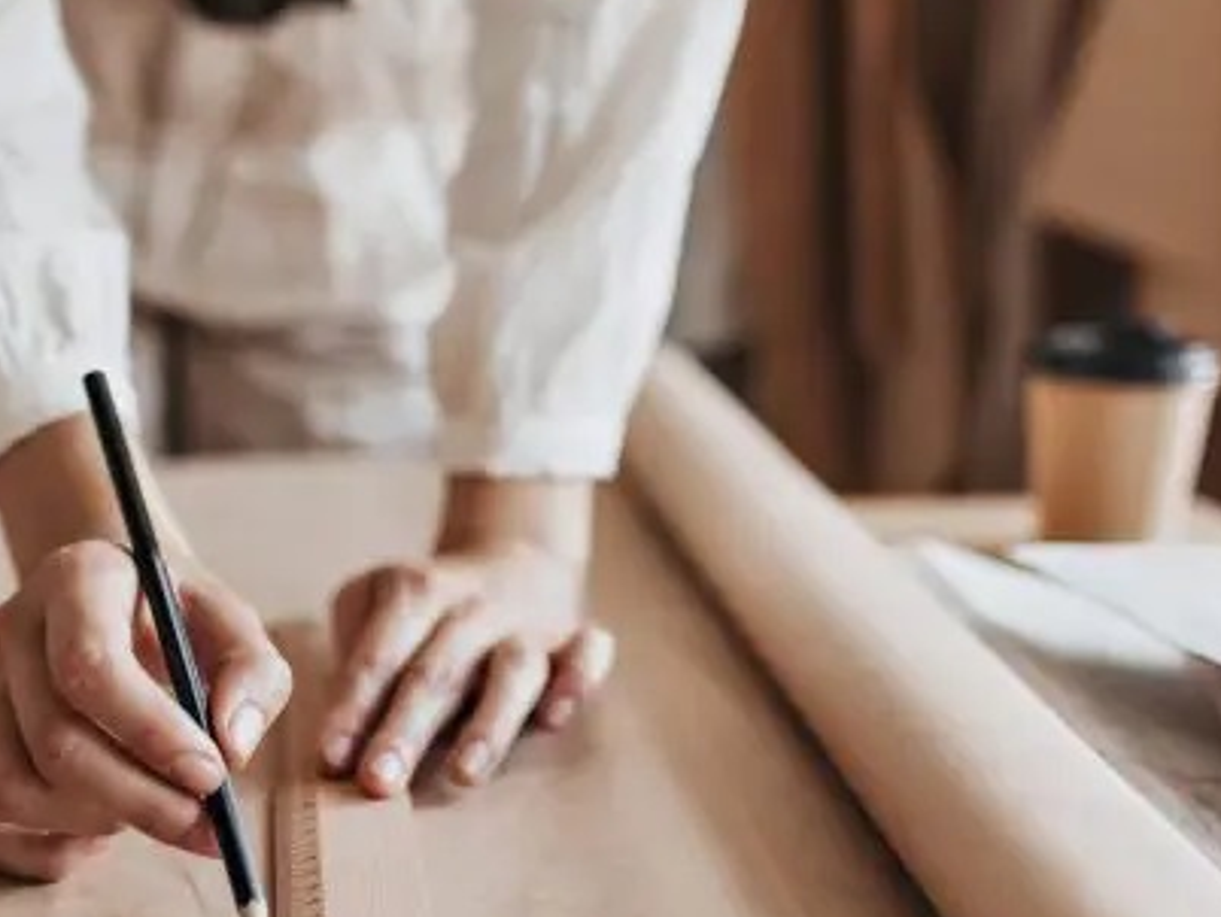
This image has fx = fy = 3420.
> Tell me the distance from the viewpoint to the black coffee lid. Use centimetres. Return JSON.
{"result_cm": 142}
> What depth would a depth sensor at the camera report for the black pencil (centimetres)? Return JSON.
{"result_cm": 109}
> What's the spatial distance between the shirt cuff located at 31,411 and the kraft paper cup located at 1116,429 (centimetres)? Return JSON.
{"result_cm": 45}
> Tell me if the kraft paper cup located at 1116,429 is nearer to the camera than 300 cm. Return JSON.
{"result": true}
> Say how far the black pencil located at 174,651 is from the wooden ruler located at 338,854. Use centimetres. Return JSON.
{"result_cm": 8}
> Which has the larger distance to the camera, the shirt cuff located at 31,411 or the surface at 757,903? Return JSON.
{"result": "shirt cuff located at 31,411"}
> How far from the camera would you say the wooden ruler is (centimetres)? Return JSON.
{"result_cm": 110}
